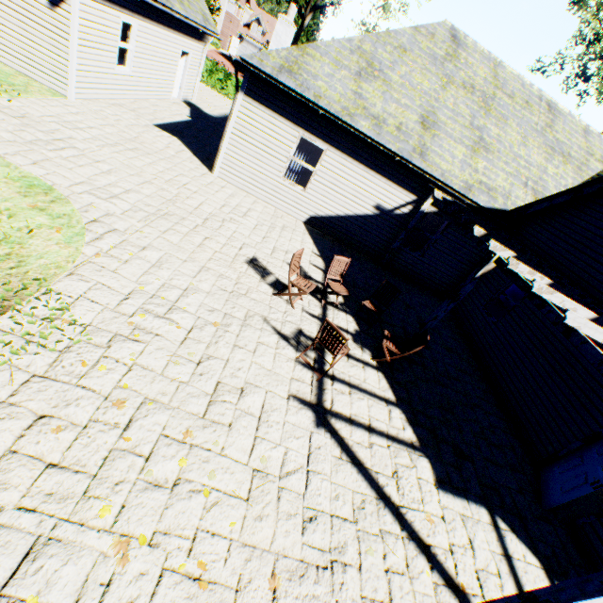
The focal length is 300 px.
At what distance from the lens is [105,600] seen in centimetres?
247

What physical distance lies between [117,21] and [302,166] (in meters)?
7.62

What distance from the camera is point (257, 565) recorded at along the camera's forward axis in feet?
10.2

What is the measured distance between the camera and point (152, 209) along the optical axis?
709 cm

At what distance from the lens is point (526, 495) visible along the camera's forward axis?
5785mm

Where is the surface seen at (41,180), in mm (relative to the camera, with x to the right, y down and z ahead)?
(-5189, -2420, 6027)

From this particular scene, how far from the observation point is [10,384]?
3264mm

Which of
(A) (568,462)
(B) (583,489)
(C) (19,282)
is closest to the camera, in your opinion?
(C) (19,282)

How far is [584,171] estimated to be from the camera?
39.8ft

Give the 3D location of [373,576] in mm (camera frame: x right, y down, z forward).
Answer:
(843, 3211, 3525)

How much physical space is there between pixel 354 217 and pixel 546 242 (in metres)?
5.84

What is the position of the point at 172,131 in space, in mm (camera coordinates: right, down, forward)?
(-5089, -6729, 11930)

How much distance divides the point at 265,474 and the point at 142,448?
4.88 ft

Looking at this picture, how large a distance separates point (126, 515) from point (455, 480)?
5.03 meters

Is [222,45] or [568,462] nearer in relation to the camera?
[568,462]

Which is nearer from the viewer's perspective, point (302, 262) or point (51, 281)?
point (51, 281)

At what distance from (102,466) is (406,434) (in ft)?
15.4

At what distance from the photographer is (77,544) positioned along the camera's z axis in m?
2.63

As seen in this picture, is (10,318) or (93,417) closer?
(93,417)

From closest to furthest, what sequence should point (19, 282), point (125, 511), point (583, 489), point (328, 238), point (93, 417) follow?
point (125, 511), point (93, 417), point (19, 282), point (583, 489), point (328, 238)

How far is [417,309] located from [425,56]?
29.6ft

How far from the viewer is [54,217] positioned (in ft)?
17.8

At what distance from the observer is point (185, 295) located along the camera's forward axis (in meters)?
5.50
